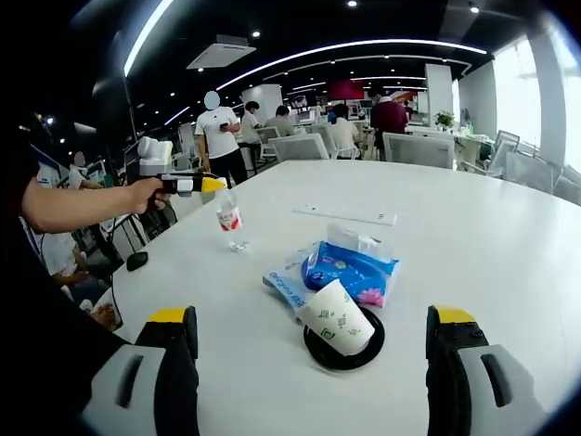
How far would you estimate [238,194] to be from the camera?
85.5cm

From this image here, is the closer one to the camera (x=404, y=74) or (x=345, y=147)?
(x=345, y=147)

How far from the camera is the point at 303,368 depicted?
8.15 inches

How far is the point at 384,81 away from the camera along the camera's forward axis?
14.113ft

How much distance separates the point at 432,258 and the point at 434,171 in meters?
0.66

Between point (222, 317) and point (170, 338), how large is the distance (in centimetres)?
27.9

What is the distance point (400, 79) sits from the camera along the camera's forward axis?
4.02 m

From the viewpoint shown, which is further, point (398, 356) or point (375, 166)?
point (375, 166)

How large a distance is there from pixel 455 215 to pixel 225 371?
0.65 m

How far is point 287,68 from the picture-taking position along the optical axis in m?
4.27

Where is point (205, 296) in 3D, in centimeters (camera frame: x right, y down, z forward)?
(-17.8, 15.9, 35.6)

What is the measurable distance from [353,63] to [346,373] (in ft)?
20.19

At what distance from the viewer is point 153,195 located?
32.7cm

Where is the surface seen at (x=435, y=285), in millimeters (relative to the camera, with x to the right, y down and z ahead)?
(255, 120, 264)

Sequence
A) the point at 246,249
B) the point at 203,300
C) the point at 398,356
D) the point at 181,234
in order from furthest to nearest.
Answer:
the point at 181,234, the point at 246,249, the point at 203,300, the point at 398,356

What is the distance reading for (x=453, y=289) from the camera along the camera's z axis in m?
0.24

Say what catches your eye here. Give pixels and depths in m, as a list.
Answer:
- paper cup (336, 318): 0.199 m
- black round lid (342, 361): 0.197 m
- bottle (231, 219): 0.436 m
- blue tissue pack (351, 268): 0.290 m
- white ruler-like strip (344, 214): 0.536 m
- blue-printed flat packet (286, 283): 0.326 m

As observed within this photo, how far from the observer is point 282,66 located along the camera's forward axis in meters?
4.17
